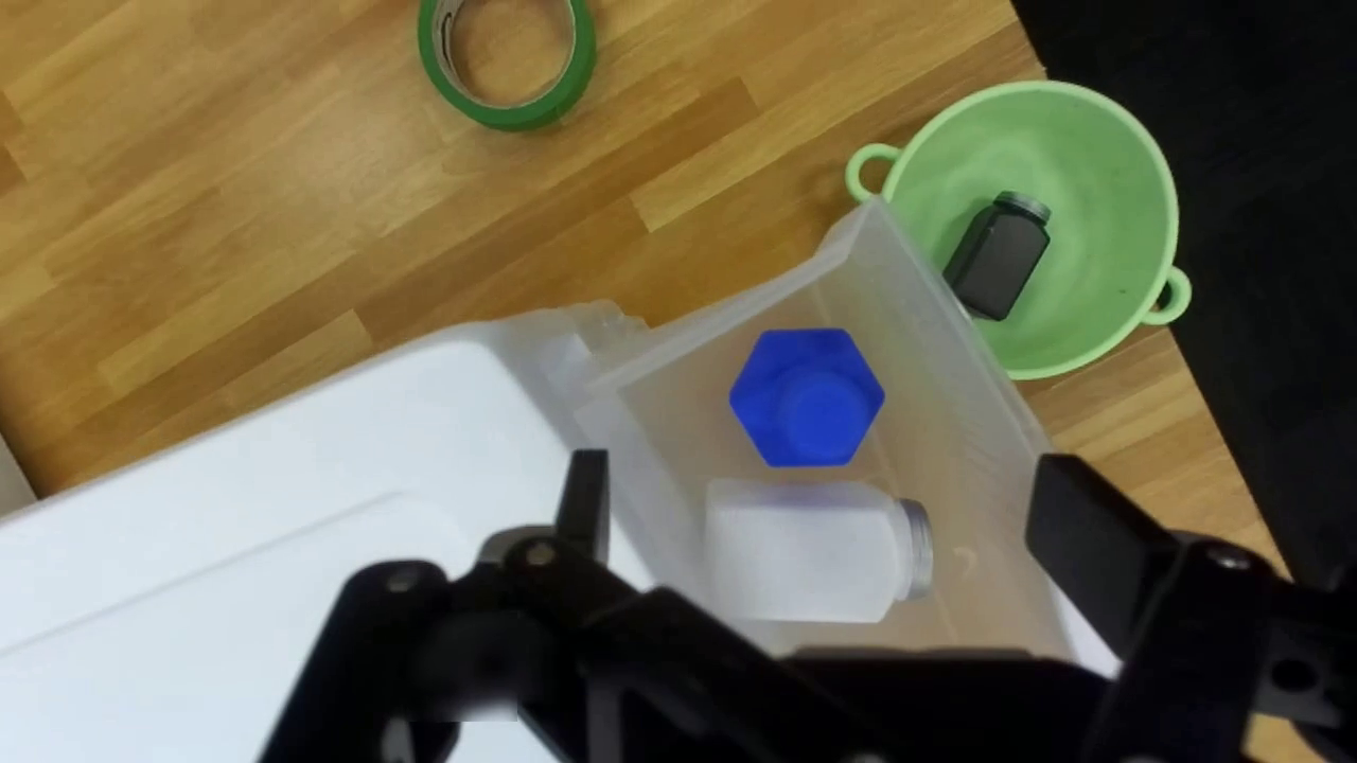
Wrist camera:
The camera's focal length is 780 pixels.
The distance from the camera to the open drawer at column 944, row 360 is 20.7cm.
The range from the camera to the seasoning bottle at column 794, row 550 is 22.7cm.
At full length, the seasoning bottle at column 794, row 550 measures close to 6.7cm.
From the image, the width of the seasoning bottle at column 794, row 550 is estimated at 4.1cm.
